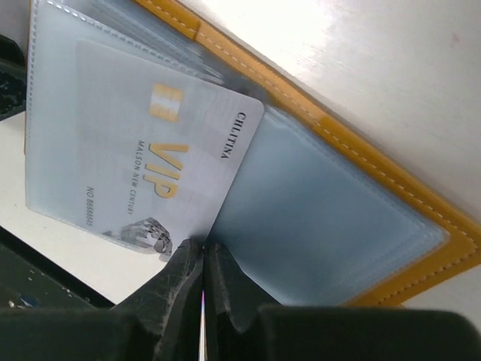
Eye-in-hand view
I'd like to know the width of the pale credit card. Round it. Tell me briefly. A gripper closing on the pale credit card needs an opening of about 0.05 metres.
